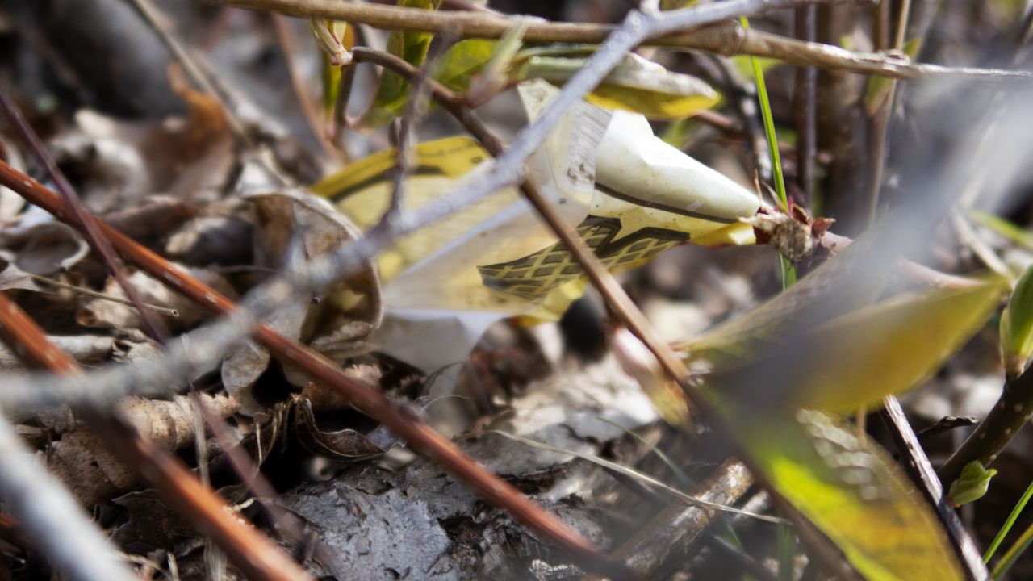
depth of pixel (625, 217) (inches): 9.6
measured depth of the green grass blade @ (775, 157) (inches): 9.7
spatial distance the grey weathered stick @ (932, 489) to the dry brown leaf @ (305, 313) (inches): 6.5
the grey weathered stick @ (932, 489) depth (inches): 9.0
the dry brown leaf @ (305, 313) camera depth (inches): 9.9
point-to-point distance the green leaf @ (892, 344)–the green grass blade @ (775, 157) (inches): 3.0
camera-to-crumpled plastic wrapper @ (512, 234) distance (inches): 10.2
